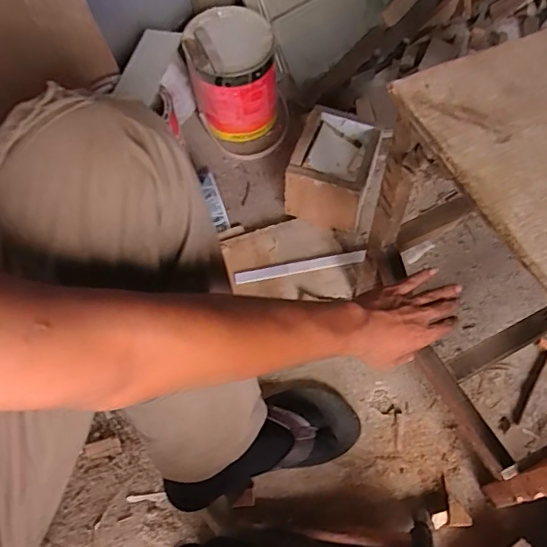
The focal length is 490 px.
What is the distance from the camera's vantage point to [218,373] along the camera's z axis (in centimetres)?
34.2

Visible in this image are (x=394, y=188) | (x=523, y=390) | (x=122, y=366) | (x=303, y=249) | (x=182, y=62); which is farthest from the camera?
(x=182, y=62)

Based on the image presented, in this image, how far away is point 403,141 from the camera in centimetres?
44.5

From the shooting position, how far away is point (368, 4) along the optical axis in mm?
999

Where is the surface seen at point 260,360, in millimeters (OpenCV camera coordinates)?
(-9, 65, 358)

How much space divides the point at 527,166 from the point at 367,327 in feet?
0.643

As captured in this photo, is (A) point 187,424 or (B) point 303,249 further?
(B) point 303,249

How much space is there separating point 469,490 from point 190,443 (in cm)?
38.6

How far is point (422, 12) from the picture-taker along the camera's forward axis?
1.034 metres

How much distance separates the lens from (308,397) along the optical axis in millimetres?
687

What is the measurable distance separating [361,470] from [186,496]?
238 millimetres

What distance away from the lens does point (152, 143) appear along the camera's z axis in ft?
1.115

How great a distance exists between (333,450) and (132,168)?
478 millimetres

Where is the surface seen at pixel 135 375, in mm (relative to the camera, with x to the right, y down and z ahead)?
(-81, 61, 294)

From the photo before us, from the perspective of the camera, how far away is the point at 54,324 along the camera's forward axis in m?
0.255

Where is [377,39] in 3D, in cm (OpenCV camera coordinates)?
(21.2, -46.1, 101.8)

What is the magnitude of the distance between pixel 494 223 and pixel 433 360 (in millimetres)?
317

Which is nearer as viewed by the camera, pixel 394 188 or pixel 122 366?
pixel 122 366

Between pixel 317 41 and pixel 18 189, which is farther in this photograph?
pixel 317 41

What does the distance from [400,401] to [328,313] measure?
33.8 centimetres

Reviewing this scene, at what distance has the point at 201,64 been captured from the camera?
84.6cm

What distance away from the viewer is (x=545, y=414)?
0.664 m

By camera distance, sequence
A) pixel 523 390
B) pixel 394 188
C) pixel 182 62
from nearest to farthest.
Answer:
pixel 394 188, pixel 523 390, pixel 182 62
